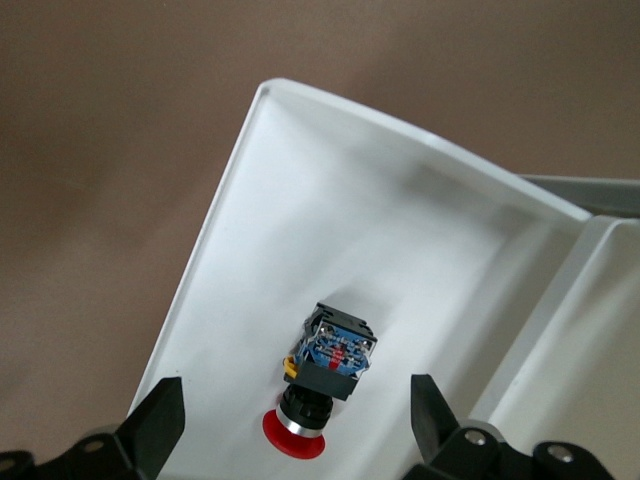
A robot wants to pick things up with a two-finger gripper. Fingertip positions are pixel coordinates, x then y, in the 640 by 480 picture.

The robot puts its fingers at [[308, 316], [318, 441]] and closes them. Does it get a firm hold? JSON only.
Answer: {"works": false, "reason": "finger_hits_object"}

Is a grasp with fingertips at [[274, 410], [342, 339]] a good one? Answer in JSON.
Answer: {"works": false, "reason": "too_narrow"}

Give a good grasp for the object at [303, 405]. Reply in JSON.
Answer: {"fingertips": [[254, 356], [368, 388]]}

